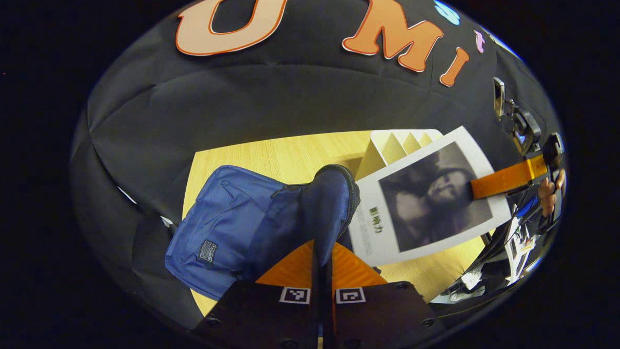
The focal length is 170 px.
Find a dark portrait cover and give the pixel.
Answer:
[427, 203]

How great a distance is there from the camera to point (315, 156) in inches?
22.80

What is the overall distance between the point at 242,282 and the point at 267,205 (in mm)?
264

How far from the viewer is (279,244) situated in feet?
0.860

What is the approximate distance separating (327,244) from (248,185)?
267 mm

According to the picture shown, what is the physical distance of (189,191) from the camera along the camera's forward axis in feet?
1.412

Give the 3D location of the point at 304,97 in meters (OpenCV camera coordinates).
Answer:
(-0.018, -0.267, 0.461)

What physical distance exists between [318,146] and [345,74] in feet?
1.022

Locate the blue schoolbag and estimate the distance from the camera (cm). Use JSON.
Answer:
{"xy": [229, 235], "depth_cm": 26.5}

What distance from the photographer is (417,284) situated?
0.279 metres

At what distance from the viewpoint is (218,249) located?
0.239 meters

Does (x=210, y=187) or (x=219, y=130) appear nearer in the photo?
(x=210, y=187)

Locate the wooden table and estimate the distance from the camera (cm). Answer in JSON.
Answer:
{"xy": [276, 153], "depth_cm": 56.8}

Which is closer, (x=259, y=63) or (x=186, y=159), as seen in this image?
(x=259, y=63)

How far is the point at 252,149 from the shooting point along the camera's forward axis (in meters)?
0.572

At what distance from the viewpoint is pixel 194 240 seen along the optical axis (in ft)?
0.774

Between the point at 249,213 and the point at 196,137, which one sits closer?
the point at 249,213

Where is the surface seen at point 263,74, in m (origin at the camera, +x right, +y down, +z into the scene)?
(-0.126, -0.300, 0.354)

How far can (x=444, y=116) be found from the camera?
26.94 inches

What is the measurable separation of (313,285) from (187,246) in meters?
0.293
